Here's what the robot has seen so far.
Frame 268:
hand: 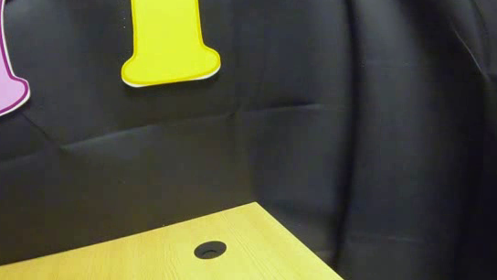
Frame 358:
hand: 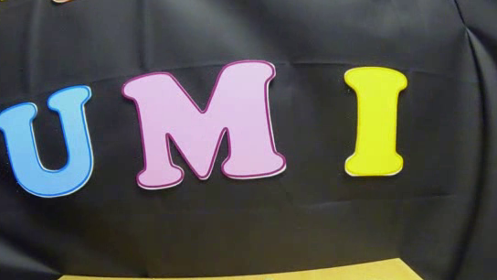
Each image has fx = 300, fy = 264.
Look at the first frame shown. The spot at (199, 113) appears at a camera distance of 20 inches.
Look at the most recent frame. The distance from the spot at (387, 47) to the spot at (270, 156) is 18 inches.
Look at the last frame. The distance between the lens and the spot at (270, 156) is 27 inches.
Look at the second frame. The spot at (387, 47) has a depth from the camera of 27 inches.
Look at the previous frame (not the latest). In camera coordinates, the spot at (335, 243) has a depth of 24 inches.
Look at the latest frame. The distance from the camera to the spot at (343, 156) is 27 inches.
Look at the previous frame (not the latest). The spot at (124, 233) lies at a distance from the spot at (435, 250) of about 24 inches.
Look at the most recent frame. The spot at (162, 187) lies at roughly 26 inches from the camera.
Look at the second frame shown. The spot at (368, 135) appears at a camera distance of 27 inches.
